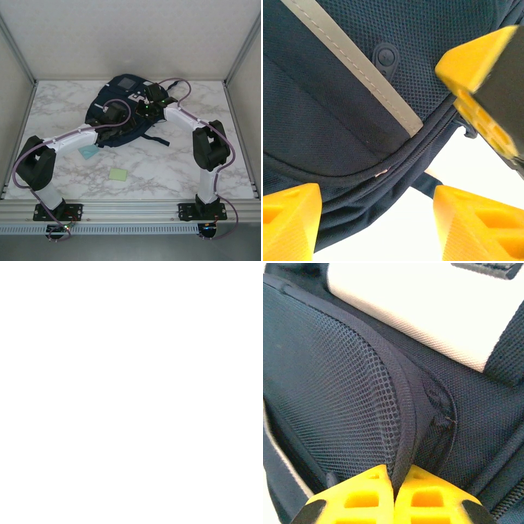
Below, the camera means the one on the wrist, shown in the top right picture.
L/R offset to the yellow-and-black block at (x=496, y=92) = Right: 0.04 m.
